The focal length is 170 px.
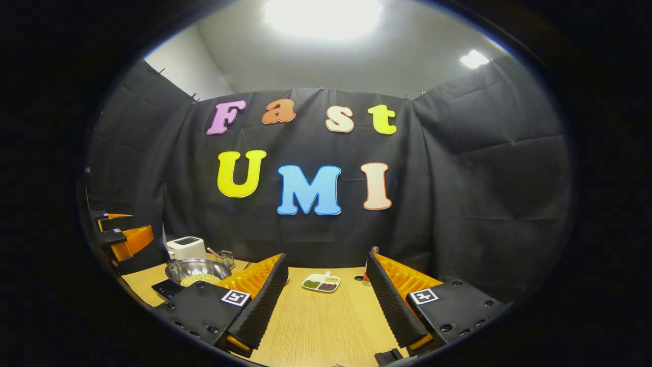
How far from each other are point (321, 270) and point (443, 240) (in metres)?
0.69

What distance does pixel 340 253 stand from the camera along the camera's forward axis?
33.66 inches

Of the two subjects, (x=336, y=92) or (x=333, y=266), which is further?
(x=336, y=92)

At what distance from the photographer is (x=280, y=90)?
1052mm

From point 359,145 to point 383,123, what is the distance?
0.31 metres

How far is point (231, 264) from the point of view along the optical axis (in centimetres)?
66.6

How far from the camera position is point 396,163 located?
3.209ft

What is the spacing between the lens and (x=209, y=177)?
2.862 ft

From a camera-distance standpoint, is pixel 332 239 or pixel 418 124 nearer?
pixel 332 239

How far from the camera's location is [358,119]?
1042 millimetres

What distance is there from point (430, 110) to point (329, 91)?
2.617 ft

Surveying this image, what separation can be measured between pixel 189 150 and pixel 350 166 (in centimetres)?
119.9

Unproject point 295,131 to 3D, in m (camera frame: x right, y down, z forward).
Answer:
(-0.203, -0.402, 0.974)

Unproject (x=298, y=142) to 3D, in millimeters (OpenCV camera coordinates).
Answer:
(-180, -313, 959)

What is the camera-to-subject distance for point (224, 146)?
3.022ft

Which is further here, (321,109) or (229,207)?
(321,109)

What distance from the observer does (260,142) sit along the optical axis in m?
0.94
